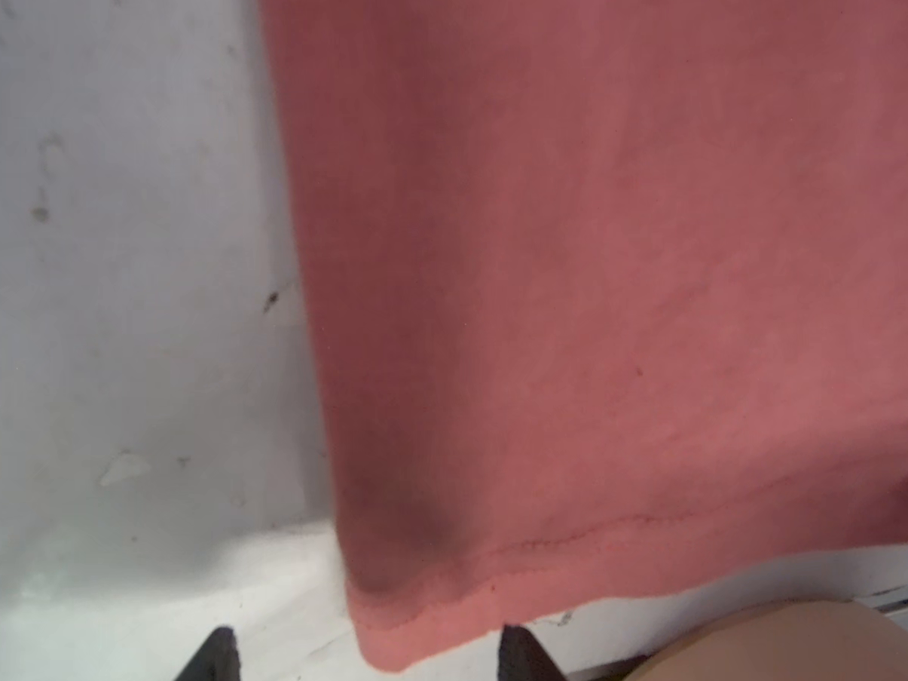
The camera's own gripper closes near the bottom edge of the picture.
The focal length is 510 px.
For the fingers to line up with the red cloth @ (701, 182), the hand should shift five centimetres right.
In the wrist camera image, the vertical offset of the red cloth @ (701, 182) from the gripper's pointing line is eight centimetres up.
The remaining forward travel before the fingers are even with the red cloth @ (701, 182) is two centimetres.
